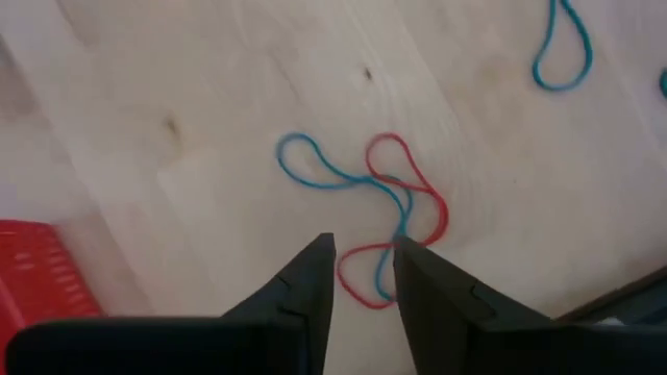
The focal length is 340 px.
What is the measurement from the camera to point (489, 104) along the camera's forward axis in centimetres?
20.6

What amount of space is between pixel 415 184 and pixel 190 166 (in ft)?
0.48

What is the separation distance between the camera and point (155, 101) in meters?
0.22

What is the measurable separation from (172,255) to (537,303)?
235 mm

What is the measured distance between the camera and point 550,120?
204 mm

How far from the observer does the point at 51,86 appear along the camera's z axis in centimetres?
22.3

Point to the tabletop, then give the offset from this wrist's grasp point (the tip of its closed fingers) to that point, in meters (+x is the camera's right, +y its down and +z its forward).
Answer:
[208,94], offset (-0.091, -0.080, 0.108)

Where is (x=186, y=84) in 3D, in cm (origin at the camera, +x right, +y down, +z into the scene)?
(-9.6, -6.8, 21.8)

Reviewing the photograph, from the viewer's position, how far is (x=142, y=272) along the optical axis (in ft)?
0.73

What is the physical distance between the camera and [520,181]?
0.678 feet

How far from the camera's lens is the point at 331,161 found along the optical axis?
0.700 feet

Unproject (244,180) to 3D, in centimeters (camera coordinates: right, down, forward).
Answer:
(-5.8, -0.6, 21.7)

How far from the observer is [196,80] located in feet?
0.71

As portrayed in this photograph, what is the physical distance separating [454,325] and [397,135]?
158mm

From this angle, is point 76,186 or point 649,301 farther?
point 76,186

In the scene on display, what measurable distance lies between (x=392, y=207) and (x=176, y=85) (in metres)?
0.16
